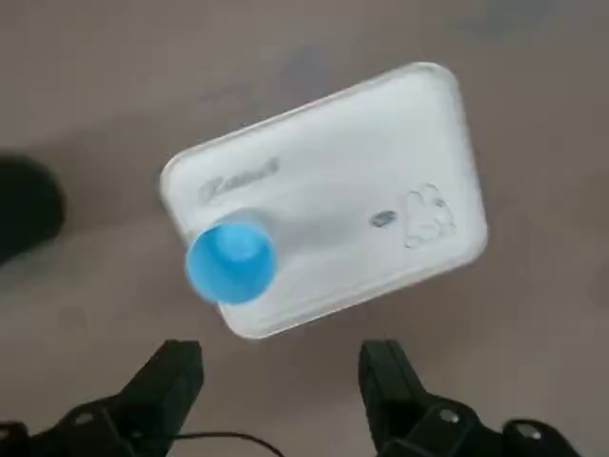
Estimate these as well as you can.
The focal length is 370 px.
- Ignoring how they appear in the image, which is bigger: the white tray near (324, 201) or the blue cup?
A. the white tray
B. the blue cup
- A.
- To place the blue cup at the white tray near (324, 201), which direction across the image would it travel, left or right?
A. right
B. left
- A.
